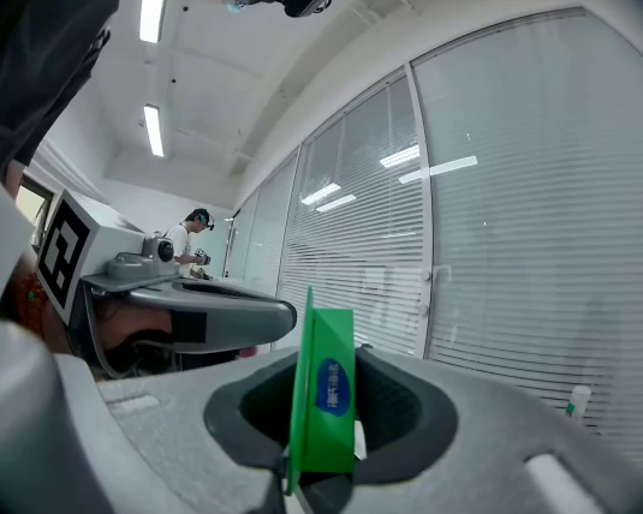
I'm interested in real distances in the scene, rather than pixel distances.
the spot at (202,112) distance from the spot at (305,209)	2.73 metres
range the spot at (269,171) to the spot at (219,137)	1.69 metres
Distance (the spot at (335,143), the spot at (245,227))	2.09 metres
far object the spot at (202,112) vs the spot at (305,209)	the spot at (202,112)
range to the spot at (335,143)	1.13 metres
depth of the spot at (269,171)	2.15 metres
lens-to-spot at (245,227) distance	2.74 metres
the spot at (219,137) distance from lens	2.70 metres
